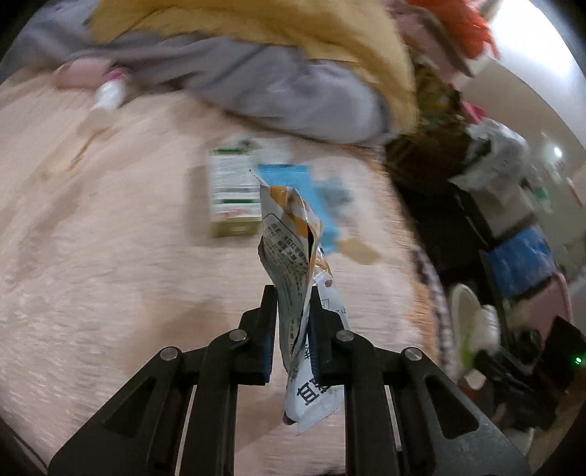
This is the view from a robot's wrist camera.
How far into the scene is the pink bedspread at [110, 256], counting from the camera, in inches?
5.9
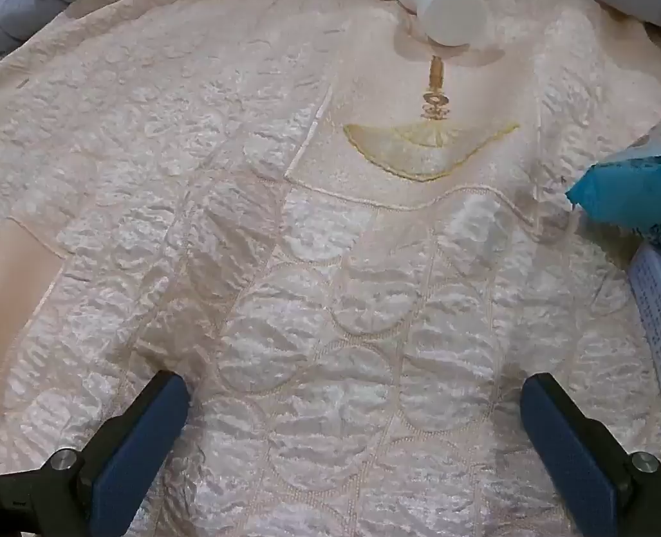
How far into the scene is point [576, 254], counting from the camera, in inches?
4.5
